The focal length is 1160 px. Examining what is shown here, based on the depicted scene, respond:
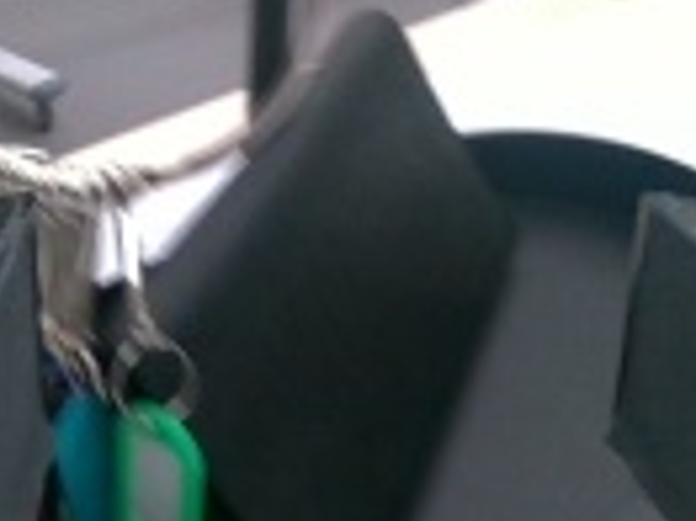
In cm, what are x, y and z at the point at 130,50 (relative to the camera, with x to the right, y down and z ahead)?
(-39.1, -37.3, 202.6)

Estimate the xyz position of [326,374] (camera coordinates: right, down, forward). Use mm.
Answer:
(-6, 29, 291)

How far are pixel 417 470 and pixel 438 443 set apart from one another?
17mm

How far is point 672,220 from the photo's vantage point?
10.7 centimetres

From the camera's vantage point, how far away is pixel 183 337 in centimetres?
25.1

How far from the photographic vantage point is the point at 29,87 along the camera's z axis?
1738 millimetres

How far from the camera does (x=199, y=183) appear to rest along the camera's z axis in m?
0.458

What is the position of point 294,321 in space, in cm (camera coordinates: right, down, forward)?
(-1.4, 1.5, 28.5)

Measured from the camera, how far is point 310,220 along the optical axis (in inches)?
11.93

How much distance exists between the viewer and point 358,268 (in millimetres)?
316

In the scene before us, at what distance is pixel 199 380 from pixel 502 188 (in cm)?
21.4

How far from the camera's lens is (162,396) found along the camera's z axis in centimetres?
24.0

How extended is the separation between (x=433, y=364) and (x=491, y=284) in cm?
5.8

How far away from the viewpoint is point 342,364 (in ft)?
0.978

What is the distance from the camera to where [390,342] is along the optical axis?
0.321 m
